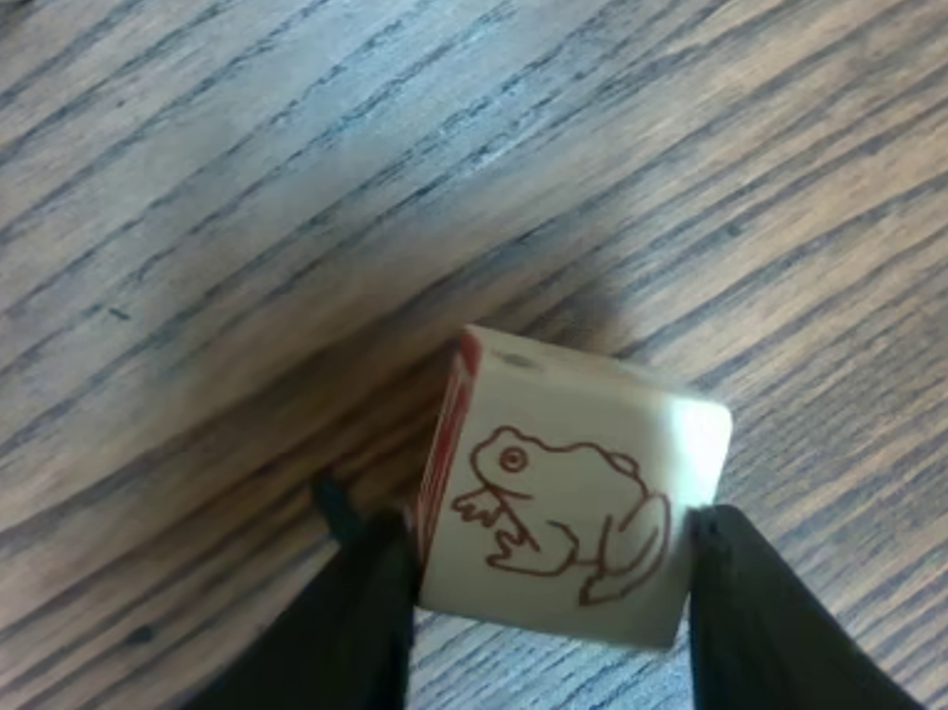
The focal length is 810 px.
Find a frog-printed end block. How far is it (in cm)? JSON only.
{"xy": [580, 446], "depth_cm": 8.8}
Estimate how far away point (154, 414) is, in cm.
11.0
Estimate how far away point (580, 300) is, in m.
0.119
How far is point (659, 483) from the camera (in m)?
0.089
